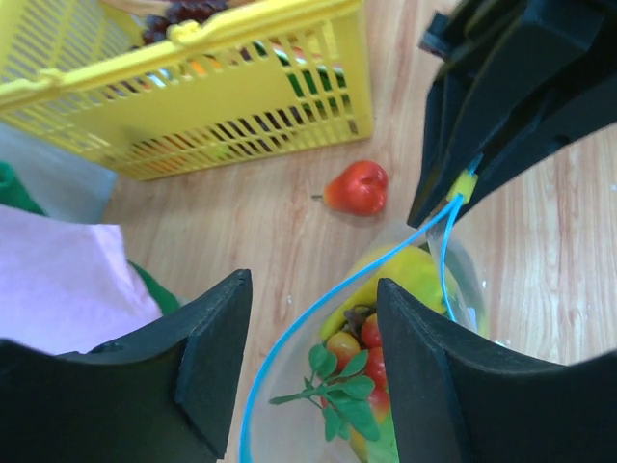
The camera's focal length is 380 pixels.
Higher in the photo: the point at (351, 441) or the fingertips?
the fingertips

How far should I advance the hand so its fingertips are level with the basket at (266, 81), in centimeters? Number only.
26.8

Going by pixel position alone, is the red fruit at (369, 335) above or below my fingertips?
below

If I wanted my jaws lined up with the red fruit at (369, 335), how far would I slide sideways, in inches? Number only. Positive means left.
-1.5

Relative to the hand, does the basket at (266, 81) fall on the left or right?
left

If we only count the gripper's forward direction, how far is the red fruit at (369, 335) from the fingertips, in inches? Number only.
1.2

